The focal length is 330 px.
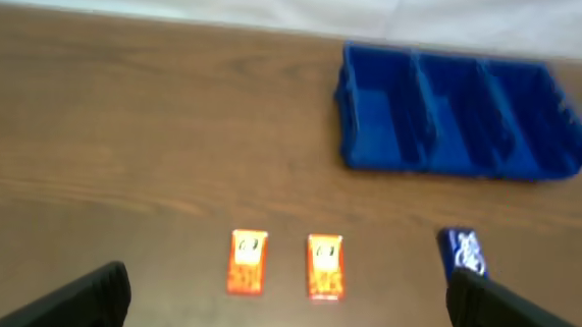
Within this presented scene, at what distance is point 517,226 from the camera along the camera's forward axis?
418 mm

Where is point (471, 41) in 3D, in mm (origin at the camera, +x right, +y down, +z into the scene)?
(318, -216, 587)

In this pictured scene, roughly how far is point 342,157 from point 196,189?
0.626 feet

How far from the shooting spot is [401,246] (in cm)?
38.5

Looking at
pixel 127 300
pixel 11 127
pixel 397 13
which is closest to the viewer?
pixel 127 300

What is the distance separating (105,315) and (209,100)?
0.411 meters

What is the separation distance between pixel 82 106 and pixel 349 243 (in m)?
0.394

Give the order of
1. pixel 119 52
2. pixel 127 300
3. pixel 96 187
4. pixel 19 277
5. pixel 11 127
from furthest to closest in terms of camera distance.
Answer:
pixel 119 52 > pixel 11 127 > pixel 96 187 > pixel 19 277 > pixel 127 300

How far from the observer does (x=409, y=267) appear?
14.67 inches

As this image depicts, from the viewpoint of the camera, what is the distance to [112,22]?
53.5 cm

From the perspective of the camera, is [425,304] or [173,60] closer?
[425,304]

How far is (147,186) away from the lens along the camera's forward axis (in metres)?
0.386

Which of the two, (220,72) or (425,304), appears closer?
(425,304)

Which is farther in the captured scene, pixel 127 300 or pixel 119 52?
pixel 119 52

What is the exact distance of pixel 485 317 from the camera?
7.5cm

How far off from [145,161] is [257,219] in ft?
0.522

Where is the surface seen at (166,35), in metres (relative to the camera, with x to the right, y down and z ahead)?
(-0.205, -0.211, 0.535)

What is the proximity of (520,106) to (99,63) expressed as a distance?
63.8 centimetres

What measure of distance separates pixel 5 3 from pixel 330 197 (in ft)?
2.034

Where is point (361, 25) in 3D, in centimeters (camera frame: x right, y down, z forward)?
(11.9, -23.3, 56.1)

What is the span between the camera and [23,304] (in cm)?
30.5

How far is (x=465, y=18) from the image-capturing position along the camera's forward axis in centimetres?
55.0

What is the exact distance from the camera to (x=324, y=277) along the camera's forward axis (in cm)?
34.8
